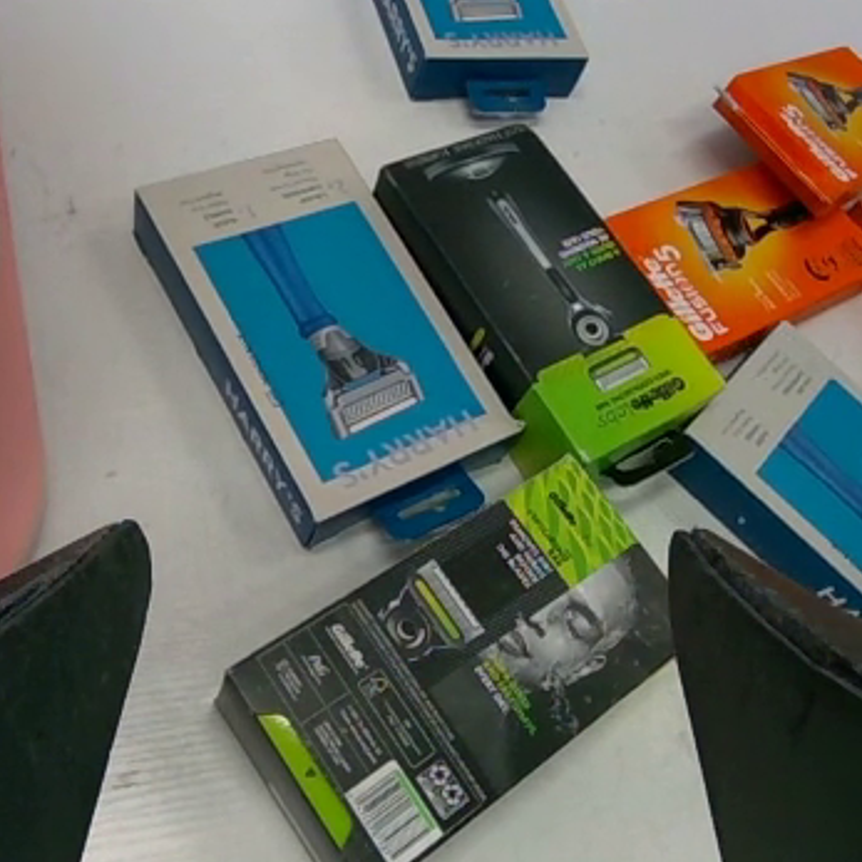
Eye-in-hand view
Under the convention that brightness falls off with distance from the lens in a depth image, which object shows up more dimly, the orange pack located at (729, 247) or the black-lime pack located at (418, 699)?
the orange pack
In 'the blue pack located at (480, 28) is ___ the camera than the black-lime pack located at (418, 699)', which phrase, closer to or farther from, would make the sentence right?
farther from
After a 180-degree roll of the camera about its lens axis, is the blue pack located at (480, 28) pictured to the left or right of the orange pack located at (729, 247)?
right
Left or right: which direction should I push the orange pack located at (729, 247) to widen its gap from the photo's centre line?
right
